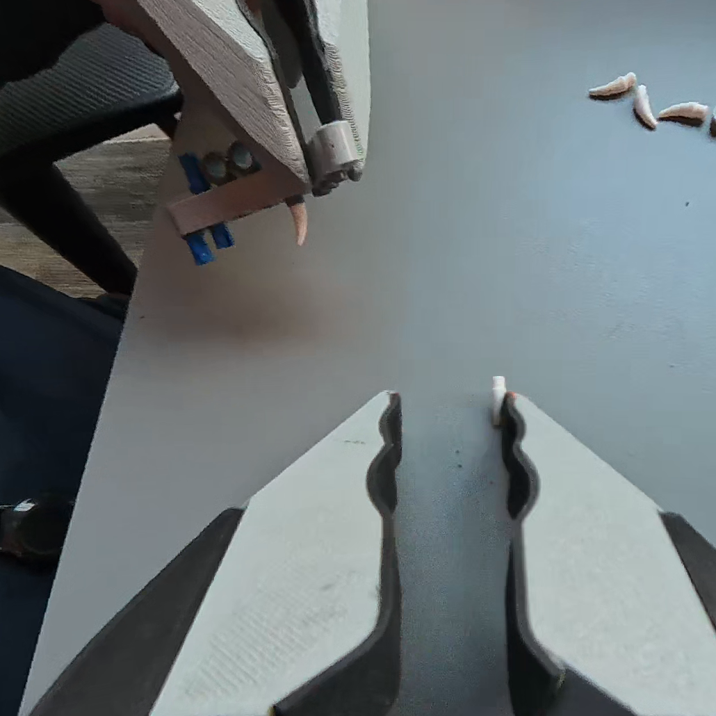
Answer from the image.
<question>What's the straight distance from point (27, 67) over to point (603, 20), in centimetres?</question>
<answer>I get 26.0 centimetres.</answer>
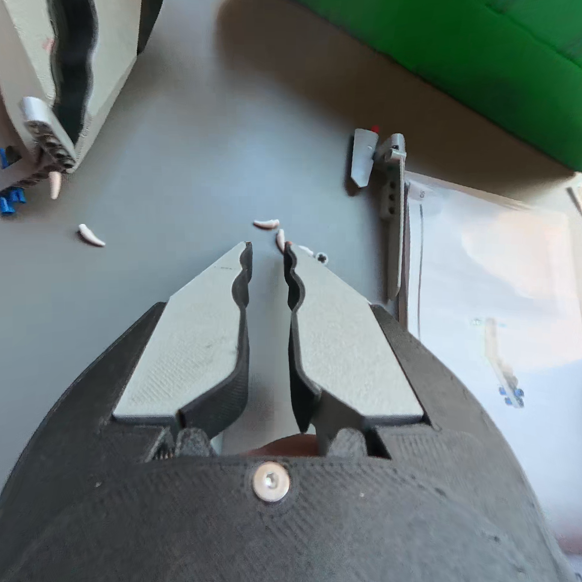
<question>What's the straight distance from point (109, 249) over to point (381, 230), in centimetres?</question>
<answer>I get 14.5 centimetres.</answer>
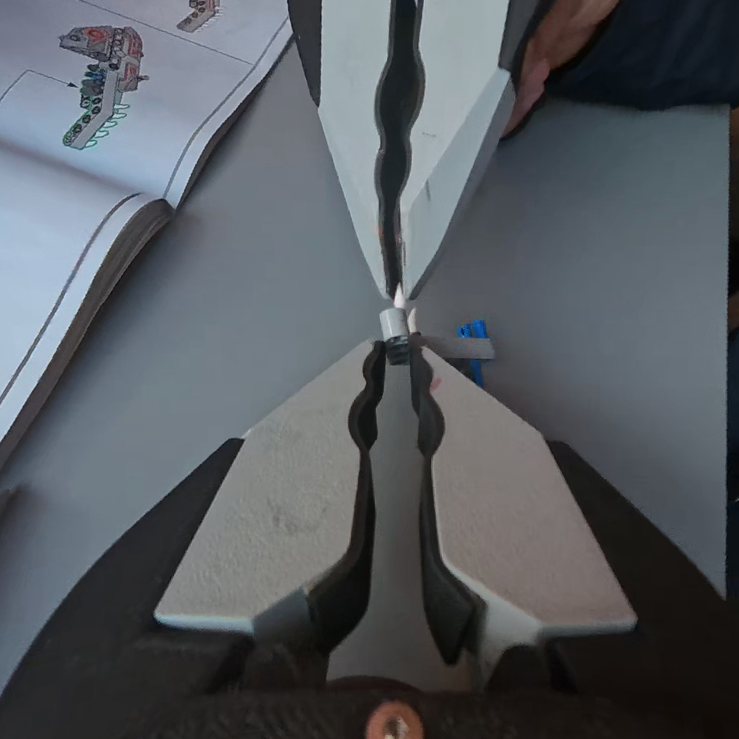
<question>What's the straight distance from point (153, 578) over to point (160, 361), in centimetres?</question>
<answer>I get 11.4 centimetres.</answer>
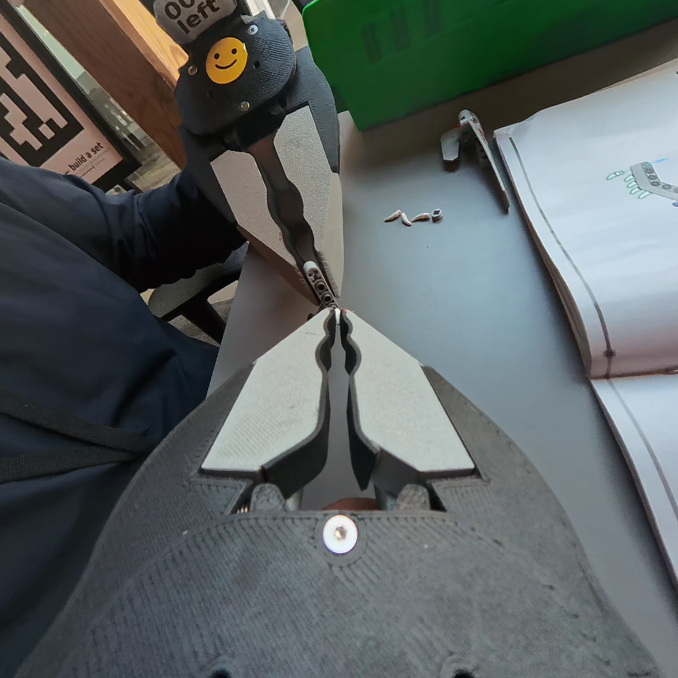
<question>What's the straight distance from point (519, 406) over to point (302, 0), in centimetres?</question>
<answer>I get 123.1 centimetres.</answer>
